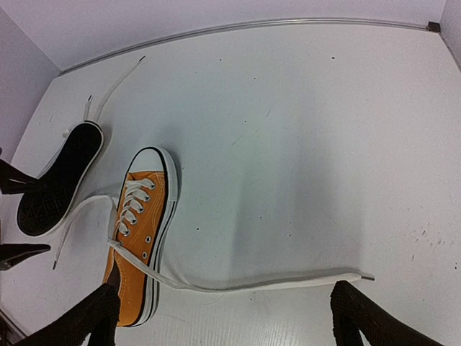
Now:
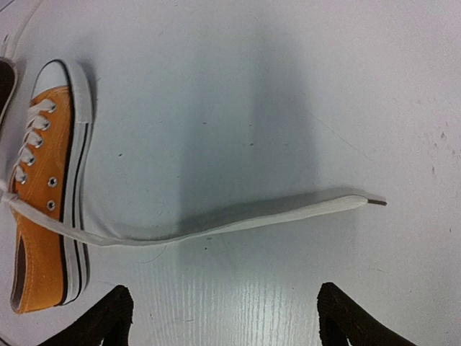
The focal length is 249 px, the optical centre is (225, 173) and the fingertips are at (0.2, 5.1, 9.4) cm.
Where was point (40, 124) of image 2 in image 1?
[143, 196]
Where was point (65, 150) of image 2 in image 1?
[159, 218]
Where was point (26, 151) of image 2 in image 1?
[129, 213]
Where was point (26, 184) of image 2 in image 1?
[128, 237]
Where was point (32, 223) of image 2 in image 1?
[129, 264]
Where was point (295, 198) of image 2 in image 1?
[314, 271]
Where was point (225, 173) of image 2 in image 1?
[269, 251]
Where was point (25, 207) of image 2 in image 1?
[127, 253]
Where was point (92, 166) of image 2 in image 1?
[173, 232]
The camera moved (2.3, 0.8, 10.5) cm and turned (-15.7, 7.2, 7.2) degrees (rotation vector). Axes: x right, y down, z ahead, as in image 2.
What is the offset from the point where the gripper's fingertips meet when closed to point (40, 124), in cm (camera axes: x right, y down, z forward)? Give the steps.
In image 1: (143, 196)
Lens distortion: too large to triangulate
Depth by eye ≈ 17.2 cm
Right of the camera ≈ -16.1 cm
Down from the camera ≈ -4.3 cm
From the fingertips = (right, down, depth) − fingertips = (-16.1, -4.3, 17.2) − (0.2, 5.1, 9.4) = (-16.3, -9.4, 7.8) cm
If I closed now, would that point be between the fingertips? no
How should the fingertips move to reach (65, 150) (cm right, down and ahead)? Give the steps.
In image 1: (159, 218)
Lens distortion: too large to triangulate
Depth by eye ≈ 18.6 cm
Right of the camera ≈ -13.9 cm
Down from the camera ≈ -2.0 cm
From the fingertips = (right, down, depth) − fingertips = (-13.9, -2.0, 18.6) − (0.2, 5.1, 9.4) = (-14.1, -7.1, 9.2) cm
If I closed now, would that point be between the fingertips? no
